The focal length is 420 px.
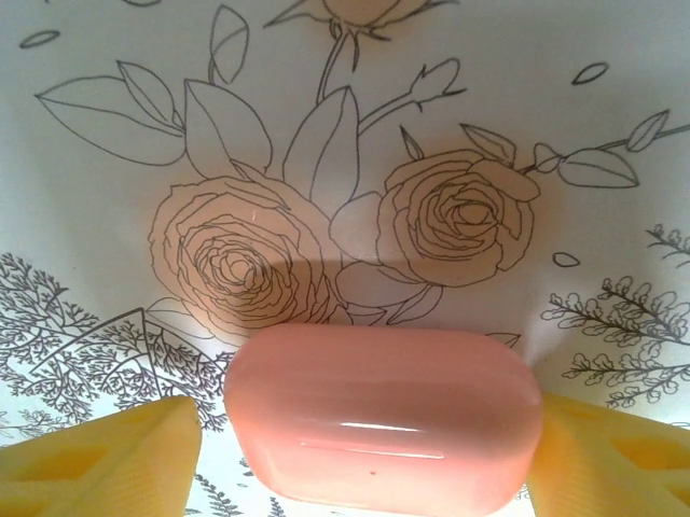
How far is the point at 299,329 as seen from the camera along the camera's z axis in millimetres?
81

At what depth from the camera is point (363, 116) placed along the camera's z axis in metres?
0.06

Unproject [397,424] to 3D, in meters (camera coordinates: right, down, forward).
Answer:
(0.008, 0.028, 0.070)

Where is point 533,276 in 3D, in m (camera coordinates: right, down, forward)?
(0.033, 0.003, 0.075)

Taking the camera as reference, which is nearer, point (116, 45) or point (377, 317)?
point (116, 45)

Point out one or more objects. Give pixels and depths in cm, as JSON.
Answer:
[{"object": "charging case", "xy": [383, 415], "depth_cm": 7.0}]

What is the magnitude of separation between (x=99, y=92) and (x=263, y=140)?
28 millimetres

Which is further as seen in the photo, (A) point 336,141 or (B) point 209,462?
(B) point 209,462

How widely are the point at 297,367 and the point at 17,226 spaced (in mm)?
67

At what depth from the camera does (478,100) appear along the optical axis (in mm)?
60

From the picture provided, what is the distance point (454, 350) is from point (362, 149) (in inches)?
1.51

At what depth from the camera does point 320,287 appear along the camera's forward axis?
83 mm

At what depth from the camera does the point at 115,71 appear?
6.6 centimetres

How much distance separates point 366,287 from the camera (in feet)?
0.27

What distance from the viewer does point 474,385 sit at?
70 millimetres

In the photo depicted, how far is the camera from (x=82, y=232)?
0.09 metres

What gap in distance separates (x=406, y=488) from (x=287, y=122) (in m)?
0.07

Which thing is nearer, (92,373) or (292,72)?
(292,72)
